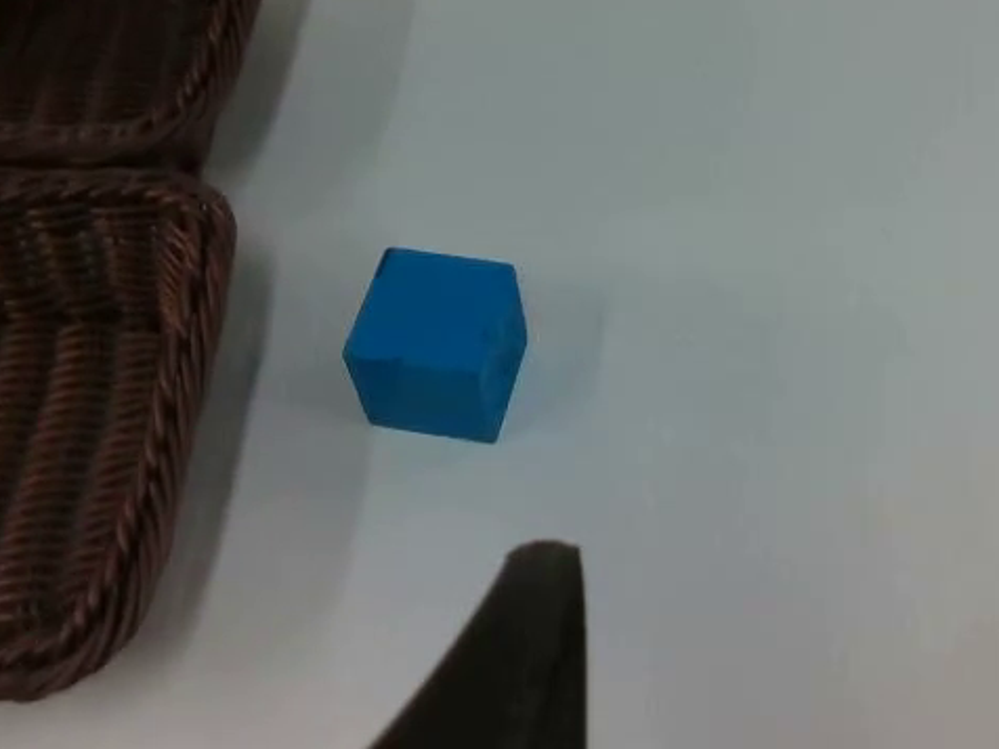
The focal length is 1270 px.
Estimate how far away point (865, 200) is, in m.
0.545
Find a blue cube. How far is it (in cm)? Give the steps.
Pixel: (435, 349)
Edges: (422, 430), (450, 256)
Apparent span = √((450 - 422)² + (430 - 256)²) = 176 px
Physical span ≈ 6.6 cm
Distance = focal length · physical span / apparent span = 1270 · 6.6 / 176 = 47.6 cm
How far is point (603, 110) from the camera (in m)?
0.582
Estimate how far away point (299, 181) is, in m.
0.562
